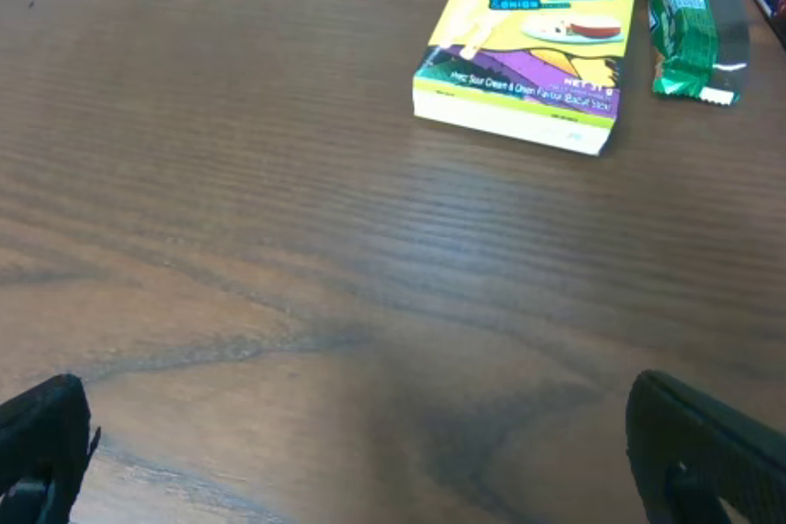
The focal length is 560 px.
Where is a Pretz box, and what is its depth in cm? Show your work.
Location: (536, 14)
Edges: (447, 4), (629, 35)
Apparent size = √((629 − 447)² + (35 − 4)²) = 185 px
Real size ≈ 7.6 cm
Distance = focal length × real size ÷ apparent size = 560 × 7.6 ÷ 185 = 23.0 cm
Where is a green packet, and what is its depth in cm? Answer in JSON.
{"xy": [682, 4], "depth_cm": 23.5}
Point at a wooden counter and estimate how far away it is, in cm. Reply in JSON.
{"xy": [152, 166], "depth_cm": 23.9}
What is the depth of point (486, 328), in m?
0.193
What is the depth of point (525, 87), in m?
0.216
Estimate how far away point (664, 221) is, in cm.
20.9
